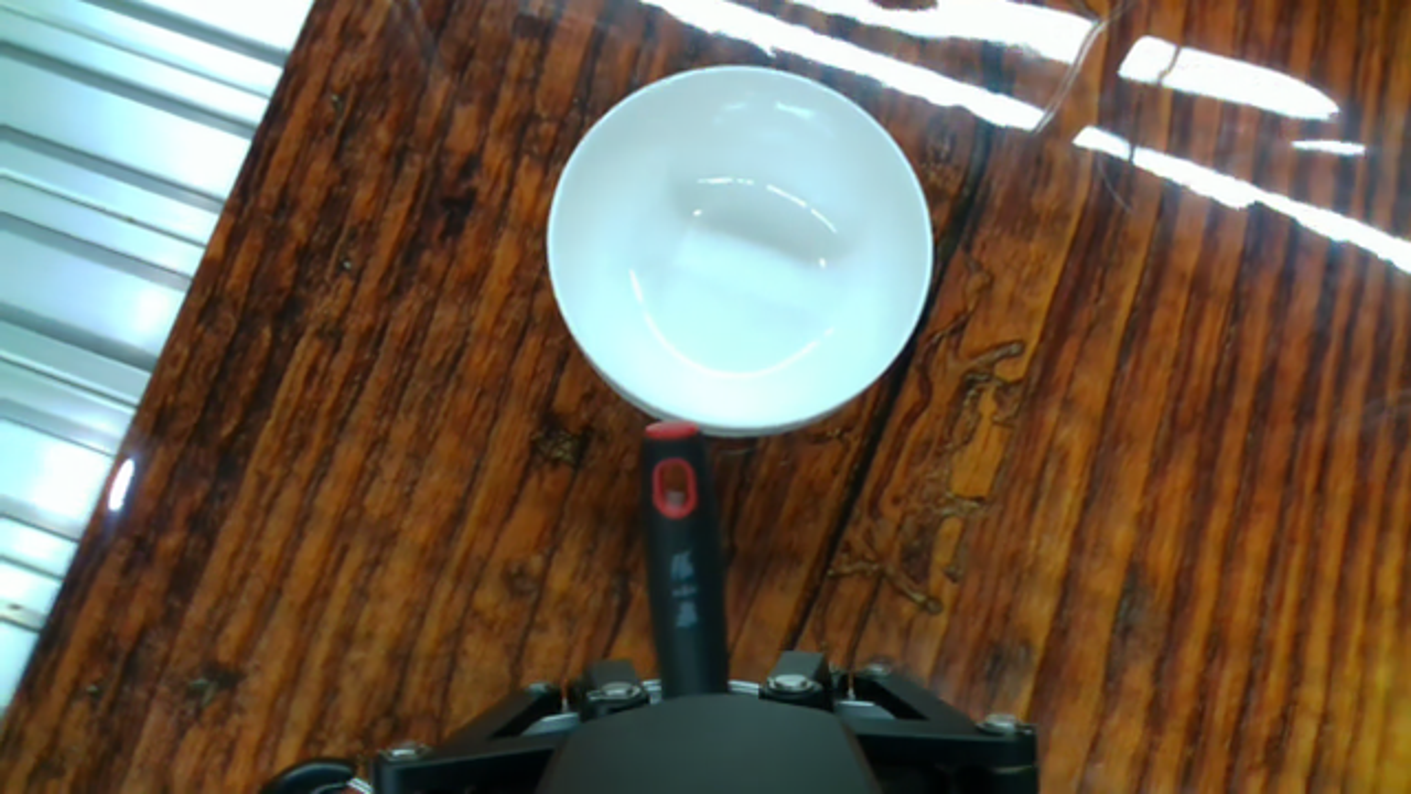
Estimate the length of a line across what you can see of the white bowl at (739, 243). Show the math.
Physical span ≈ 15.6 cm
Edges: (578, 345), (901, 151)
Span in the image = √((901 - 578)² + (345 - 151)²) = 377 px
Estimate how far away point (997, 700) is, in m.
0.437
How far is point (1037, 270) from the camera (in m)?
0.481
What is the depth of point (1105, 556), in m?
0.453
